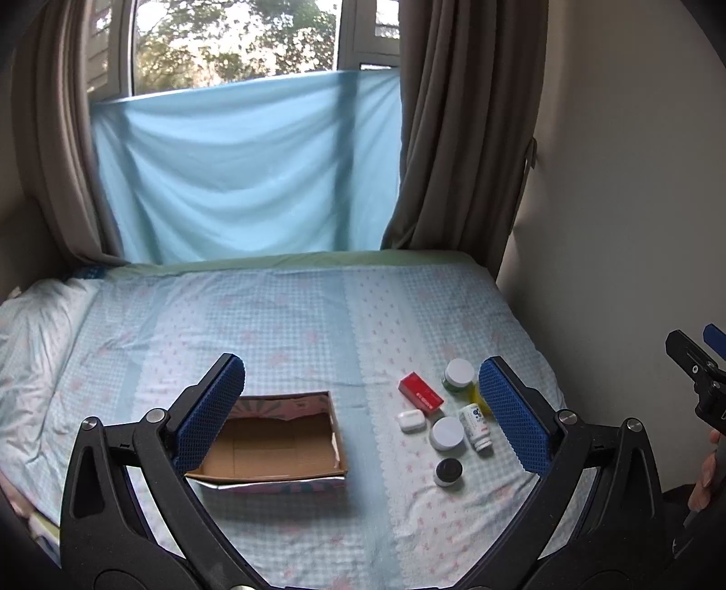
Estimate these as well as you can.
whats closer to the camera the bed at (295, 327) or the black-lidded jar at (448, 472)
the black-lidded jar
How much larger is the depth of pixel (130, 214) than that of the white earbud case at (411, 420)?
approximately 384 mm
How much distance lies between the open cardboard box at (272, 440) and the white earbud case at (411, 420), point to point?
approximately 298 mm
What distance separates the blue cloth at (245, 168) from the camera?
approximately 931 mm
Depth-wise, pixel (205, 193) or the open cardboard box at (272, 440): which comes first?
the open cardboard box at (272, 440)
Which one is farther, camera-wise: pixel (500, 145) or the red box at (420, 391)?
pixel (500, 145)
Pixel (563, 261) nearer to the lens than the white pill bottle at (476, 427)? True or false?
false
